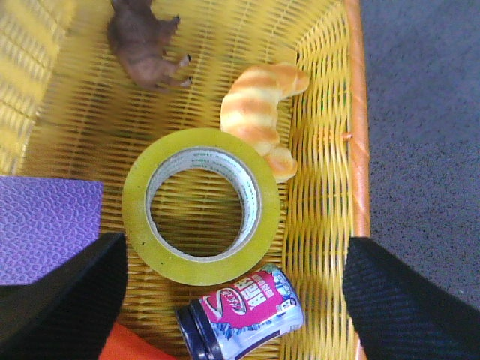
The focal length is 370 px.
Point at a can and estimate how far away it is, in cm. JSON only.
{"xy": [227, 322], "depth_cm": 24.2}
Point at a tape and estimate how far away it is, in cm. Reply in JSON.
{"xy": [208, 149], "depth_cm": 27.5}
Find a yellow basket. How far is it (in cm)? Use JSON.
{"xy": [77, 120], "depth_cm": 30.2}
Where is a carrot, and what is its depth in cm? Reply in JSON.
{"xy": [124, 345], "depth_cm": 24.0}
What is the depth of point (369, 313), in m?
0.10
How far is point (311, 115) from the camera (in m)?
0.33
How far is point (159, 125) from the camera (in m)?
0.32
